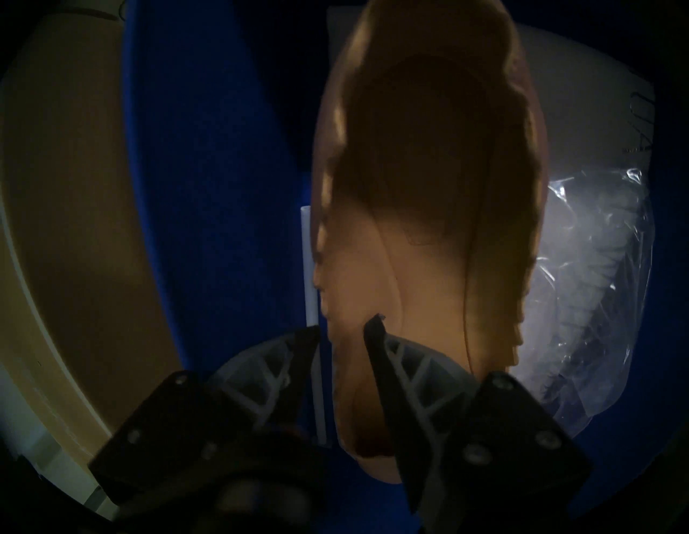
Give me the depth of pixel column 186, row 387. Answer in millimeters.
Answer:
Pixel column 186, row 387 sits about 68 mm away.
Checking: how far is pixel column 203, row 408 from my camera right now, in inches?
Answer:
2.5 in.
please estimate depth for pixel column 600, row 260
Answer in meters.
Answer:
Depth: 0.103 m.
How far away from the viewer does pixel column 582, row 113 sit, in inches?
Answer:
Approximately 3.5 in.
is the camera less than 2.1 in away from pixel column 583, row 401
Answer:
nope
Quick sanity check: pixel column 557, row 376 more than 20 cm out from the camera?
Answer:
nope
